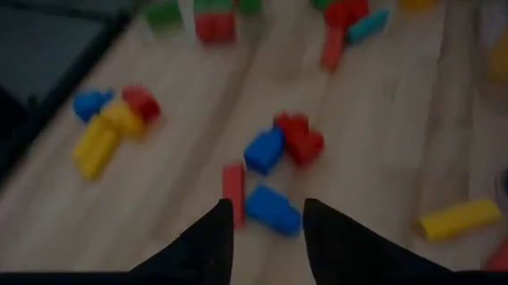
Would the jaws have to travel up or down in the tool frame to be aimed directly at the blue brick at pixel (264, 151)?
Down
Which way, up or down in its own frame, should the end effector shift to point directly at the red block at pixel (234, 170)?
Down
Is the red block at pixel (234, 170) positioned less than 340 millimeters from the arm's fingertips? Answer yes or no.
Yes
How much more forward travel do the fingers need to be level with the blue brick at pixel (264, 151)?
Roughly 225 millimeters
